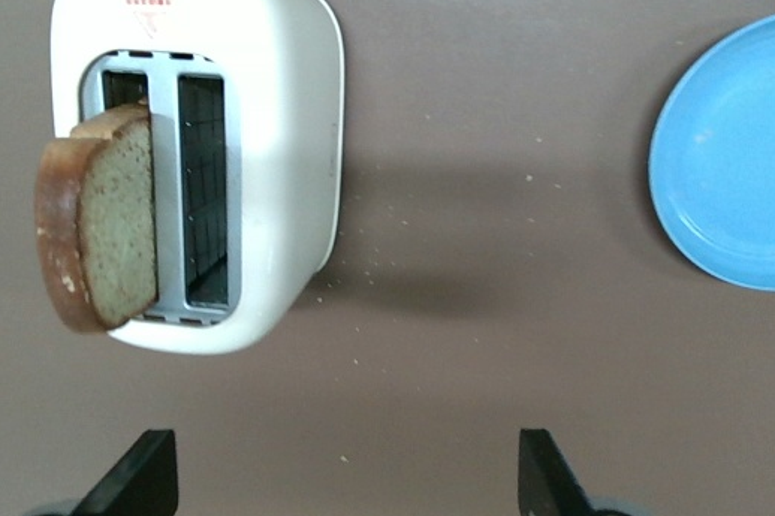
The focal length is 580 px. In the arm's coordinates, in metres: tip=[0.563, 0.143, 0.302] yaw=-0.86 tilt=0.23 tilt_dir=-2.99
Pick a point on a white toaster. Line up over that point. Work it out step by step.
White toaster: at (285, 126)
Spot straight below the gripper: (421, 189)
Offset right in the image: about -0.060 m
Offset up in the image: about 0.069 m
Image right, in the arm's axes = (cos(yaw), sin(yaw)) = (cos(-0.86), sin(-0.86)) = (0.652, -0.758)
Image up, in the arm's axes = (-sin(yaw), cos(yaw)) = (0.758, 0.652)
Move = offset right * image right + offset up * image up = -0.060 * (0.652, -0.758) + 0.069 * (0.758, 0.652) = (0.013, 0.090) m
New position = tip + move = (0.563, 0.143) + (0.013, 0.090) = (0.576, 0.233) m
Distance to move = sqrt(0.013^2 + 0.090^2) = 0.091 m
Already lined up (within 0.02 m)? 0.091 >= 0.02, so no
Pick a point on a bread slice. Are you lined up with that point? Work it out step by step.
Bread slice: at (97, 223)
Spot straight below the gripper: (421, 189)
Offset right in the image: about -0.134 m
Offset up in the image: about 0.033 m, ignoring height (the point only appears below the landing spot because of the viewpoint)
Image right, in the arm's axes = (cos(yaw), sin(yaw)) = (cos(-0.86), sin(-0.86)) = (0.652, -0.758)
Image up, in the arm's axes = (-sin(yaw), cos(yaw)) = (0.758, 0.652)
Move = offset right * image right + offset up * image up = -0.134 * (0.652, -0.758) + 0.033 * (0.758, 0.652) = (-0.062, 0.123) m
New position = tip + move = (0.563, 0.143) + (-0.062, 0.123) = (0.501, 0.266) m
Distance to move = sqrt((-0.062)^2 + 0.123^2) = 0.138 m
Lined up (within 0.02 m)? 0.138 >= 0.02, so no
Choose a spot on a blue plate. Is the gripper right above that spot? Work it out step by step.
Blue plate: at (771, 156)
Spot straight below the gripper: (421, 189)
Offset right in the image: about 0.256 m
Offset up in the image: about 0.028 m
Image right, in the arm's axes = (cos(yaw), sin(yaw)) = (cos(-0.86), sin(-0.86)) = (0.652, -0.758)
Image up, in the arm's axes = (-sin(yaw), cos(yaw)) = (0.758, 0.652)
Move = offset right * image right + offset up * image up = 0.256 * (0.652, -0.758) + 0.028 * (0.758, 0.652) = (0.188, -0.176) m
New position = tip + move = (0.563, 0.143) + (0.188, -0.176) = (0.751, -0.033) m
Distance to move = sqrt(0.188^2 + (-0.176)^2) = 0.258 m
Lined up (within 0.02 m)? 0.258 >= 0.02, so no
